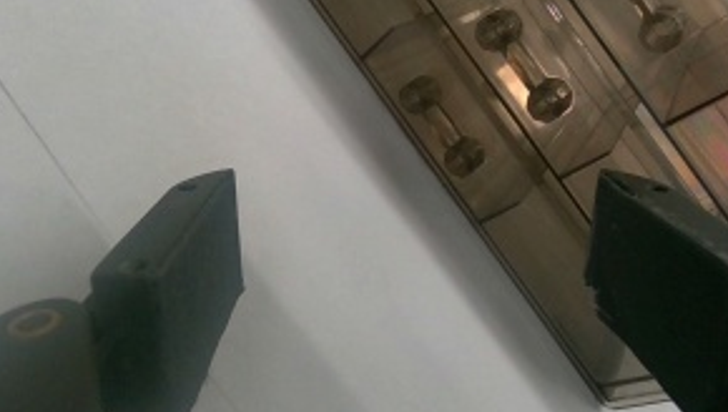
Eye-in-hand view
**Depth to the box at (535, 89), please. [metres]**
0.16

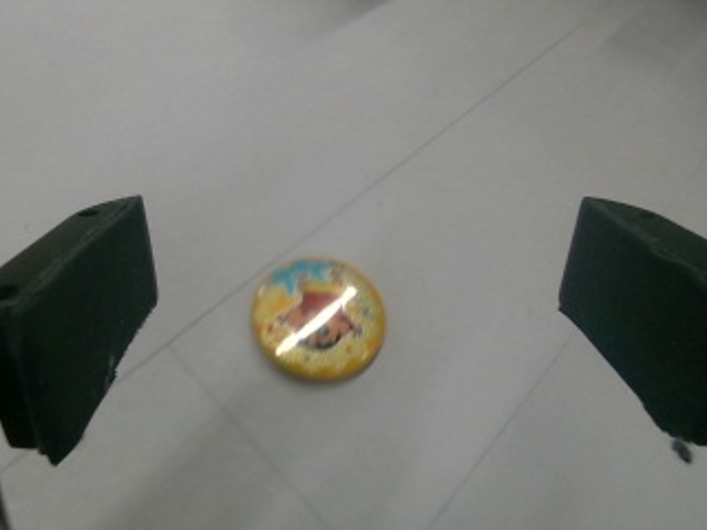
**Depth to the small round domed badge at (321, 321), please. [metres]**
0.15

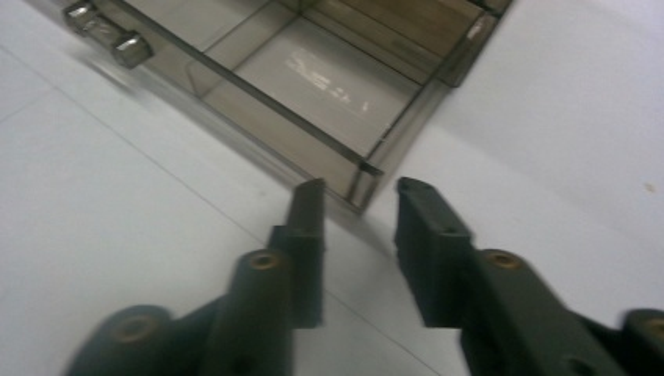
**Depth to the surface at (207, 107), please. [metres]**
0.14

